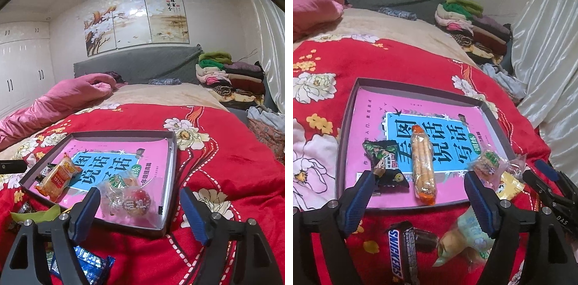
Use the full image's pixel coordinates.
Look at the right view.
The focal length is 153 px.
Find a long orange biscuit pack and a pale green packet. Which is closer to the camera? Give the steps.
Long orange biscuit pack: at (422, 164), depth ≈ 17.6 cm
Pale green packet: at (469, 235), depth ≈ 13.6 cm
Depths: 13.6 < 17.6
Answer: pale green packet
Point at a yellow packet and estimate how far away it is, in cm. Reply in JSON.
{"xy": [509, 184], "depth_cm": 17.5}
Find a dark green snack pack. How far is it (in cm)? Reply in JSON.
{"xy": [384, 159], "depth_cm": 17.2}
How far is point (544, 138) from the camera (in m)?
1.227
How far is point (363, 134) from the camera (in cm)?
21.9
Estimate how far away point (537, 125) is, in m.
1.175
